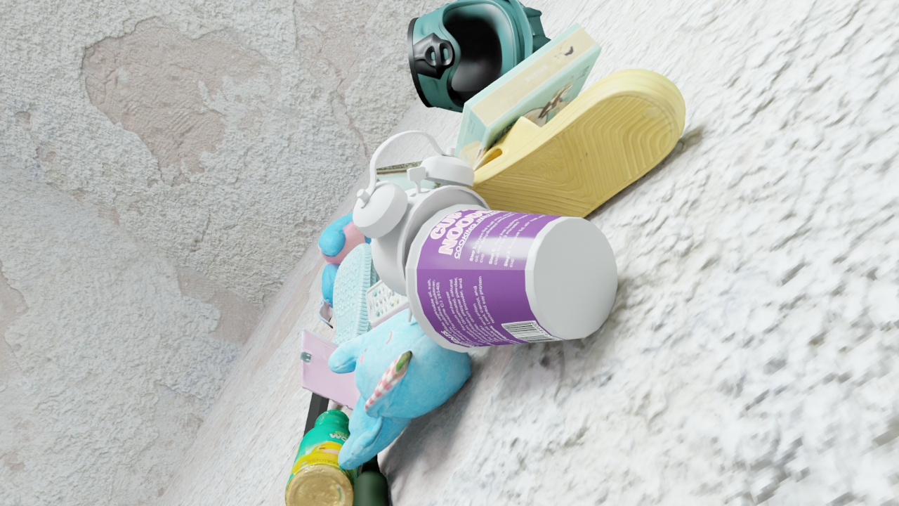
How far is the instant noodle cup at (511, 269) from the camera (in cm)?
48.4
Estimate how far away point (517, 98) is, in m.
0.655
